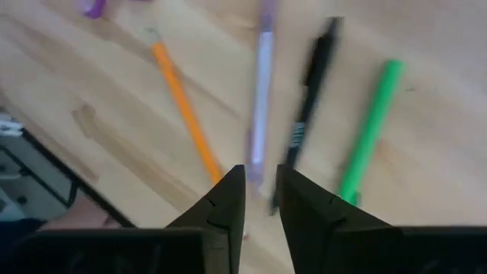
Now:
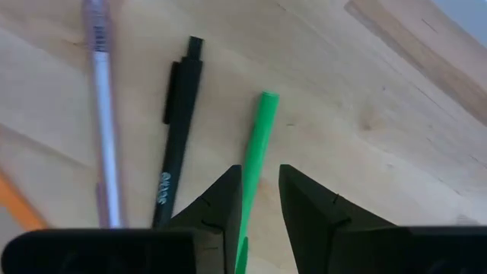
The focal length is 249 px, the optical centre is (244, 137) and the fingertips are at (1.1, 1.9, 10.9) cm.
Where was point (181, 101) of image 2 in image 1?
[320, 68]
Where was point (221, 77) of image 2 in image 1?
[353, 49]
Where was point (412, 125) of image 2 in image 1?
out of view
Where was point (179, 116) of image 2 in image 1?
[314, 80]
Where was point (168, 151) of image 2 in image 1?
[305, 106]
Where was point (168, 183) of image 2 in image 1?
[301, 131]
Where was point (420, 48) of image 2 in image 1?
out of view
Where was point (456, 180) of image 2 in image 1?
out of view
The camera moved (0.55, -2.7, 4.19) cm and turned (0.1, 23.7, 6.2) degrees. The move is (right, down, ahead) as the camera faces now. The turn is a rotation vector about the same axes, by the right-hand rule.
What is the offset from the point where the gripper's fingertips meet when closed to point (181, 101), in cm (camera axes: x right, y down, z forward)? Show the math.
Same point in image 1: (320, 68)
Lens distortion: small
Without the rotation = (320, 68) rotated by (-0.1, -23.7, -6.2) degrees = (207, 69)
Parallax in y = 69 - 101 = -32 px
Pixels from centre = 69 - 137 = -68 px
Depth = (focal length × move down - pixels from centre × move ahead) / parallax = (249 × (-2.7) - (-68) × 4.19) / (-32) = (-672.3 - (-284.92)) / (-32) = -387.38 / (-32) = 12.1 cm
Right of the camera = (x - centre x) × depth / focal length = (181 - 244) × 12.1 / 249 = -3.1 cm
Down from the camera = (y - centre y) × depth / focal length = (101 - 137) × 12.1 / 249 = -1.7 cm
Offset = (right, down, depth) - fingertips = (-3.1, -1.7, 12.1) - (1.1, 1.9, 10.9) = (-4.2, -3.6, 1.2) cm
Would closing now pinch that exact spot? no
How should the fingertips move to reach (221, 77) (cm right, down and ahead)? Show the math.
Same point in image 1: (353, 49)
Lens distortion: small
Without the rotation = (353, 49) rotated by (-0.1, -23.7, -6.2) degrees = (235, 51)
Parallax in y = 51 - 77 = -26 px
Pixels from centre = 51 - 137 = -86 px
Depth = (focal length × move down - pixels from centre × move ahead) / parallax = (249 × (-2.7) - (-86) × 4.19) / (-26) = (-672.3 - (-360.34)) / (-26) = -311.96 / (-26) = 12.0 cm
Right of the camera = (x - centre x) × depth / focal length = (221 - 244) × 12.0 / 249 = -1.1 cm
Down from the camera = (y - centre y) × depth / focal length = (77 - 137) × 12.0 / 249 = -2.9 cm
Offset = (right, down, depth) - fingertips = (-1.1, -2.9, 12.0) - (1.1, 1.9, 10.9) = (-2.2, -4.8, 1.1) cm
Would closing now pinch that exact spot? no
